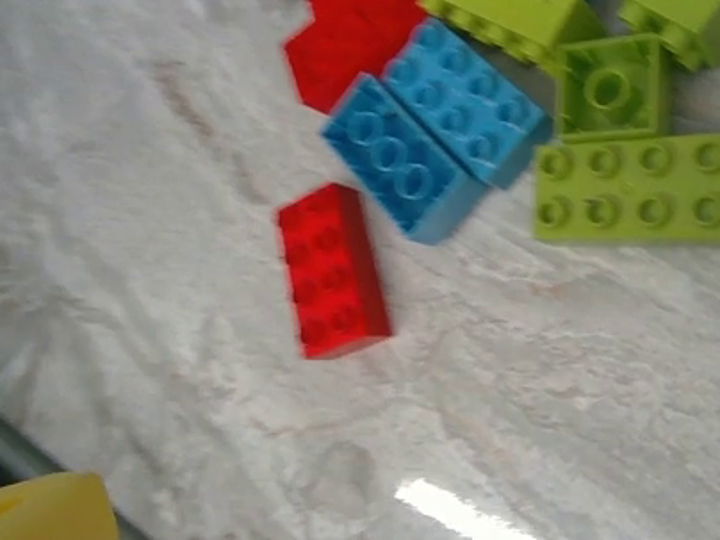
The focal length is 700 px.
- Pushing the lime green brick at (660, 189) over toward the red lego at (334, 280): right or left, camera view?
- Left.
- Printing this photo line by line beginning at the top, would the red lego at (334, 280) start printing later than the lime green brick at (660, 189)?
- Yes.
- Turning the image 90 degrees clockwise, in which half would the lime green brick at (660, 189) land, top or bottom?
- Bottom.
